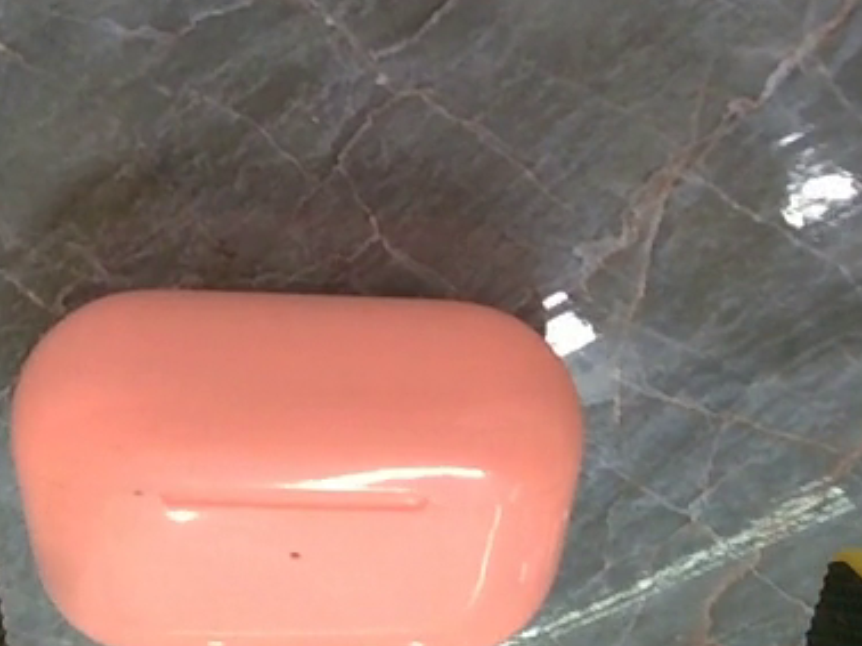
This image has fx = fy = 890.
<question>Is the salmon-pink charging case at (x=297, y=478) positioned less than 3 centimetres from the arm's fingertips? Yes or no?</question>
<answer>Yes</answer>
